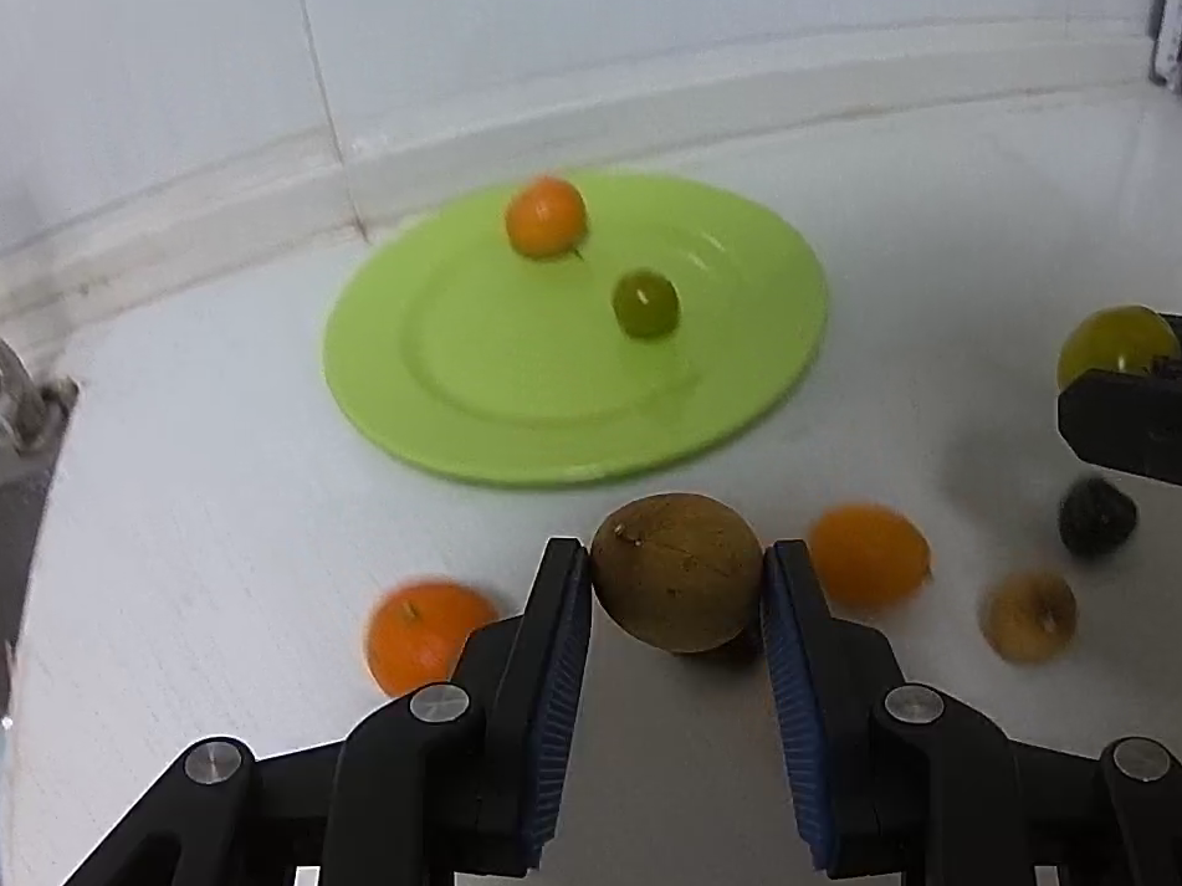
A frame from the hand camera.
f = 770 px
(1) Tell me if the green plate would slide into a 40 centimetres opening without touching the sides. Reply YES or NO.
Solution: YES
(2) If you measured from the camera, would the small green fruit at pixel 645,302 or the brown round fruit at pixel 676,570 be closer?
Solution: the brown round fruit
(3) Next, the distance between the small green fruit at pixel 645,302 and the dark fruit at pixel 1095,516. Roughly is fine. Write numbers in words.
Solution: nineteen centimetres
